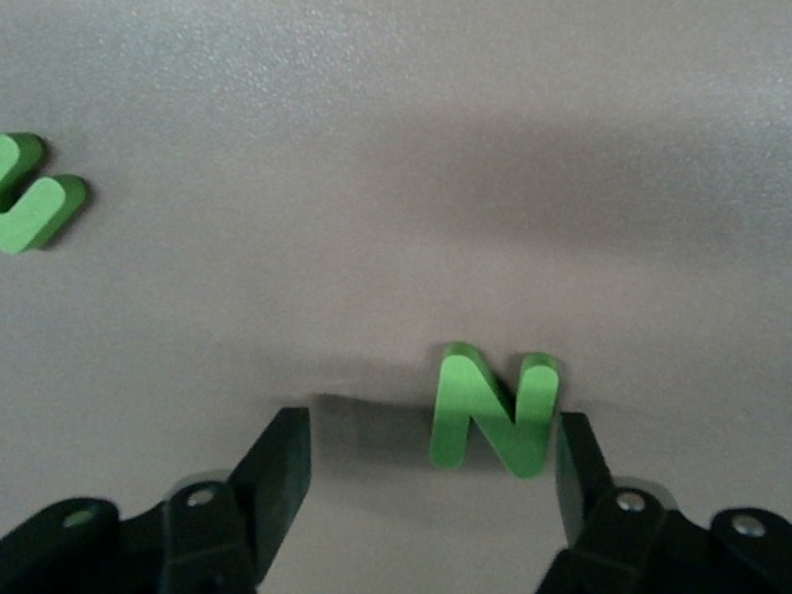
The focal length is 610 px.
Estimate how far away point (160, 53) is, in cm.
14.6
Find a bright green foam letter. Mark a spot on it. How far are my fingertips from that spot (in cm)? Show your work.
Where the fingertips would meet: pixel (432, 454), depth ~ 16.4 cm
Bright green foam letter: pixel (470, 394), depth ~ 14.8 cm
Ahead = object depth - fingertip depth = 14.8 - 16.4 = -1.6 cm
Right of the fingertips ~ 1.0 cm
Down from the fingertips ~ -2.1 cm
Total distance = sqrt(ahead**2 + right**2 + down**2) = sqrt((-1.6)**2 + 1.0**2 + (-2.1)**2) = 2.8 cm
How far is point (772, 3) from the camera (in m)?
0.140
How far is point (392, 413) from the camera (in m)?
0.161
